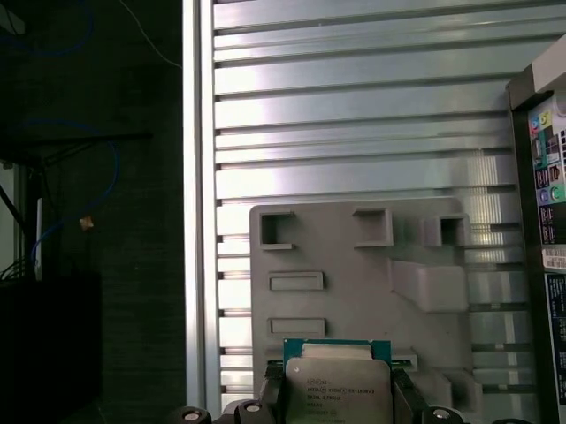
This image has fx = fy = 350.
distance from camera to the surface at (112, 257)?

About 133 cm.

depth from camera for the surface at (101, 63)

139 cm.

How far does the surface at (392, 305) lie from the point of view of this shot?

35 cm or so.

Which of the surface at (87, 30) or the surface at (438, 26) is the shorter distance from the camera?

The surface at (438, 26) is closer to the camera.

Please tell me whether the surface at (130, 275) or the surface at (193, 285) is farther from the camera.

The surface at (130, 275) is further.

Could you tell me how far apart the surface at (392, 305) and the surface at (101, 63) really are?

151 cm

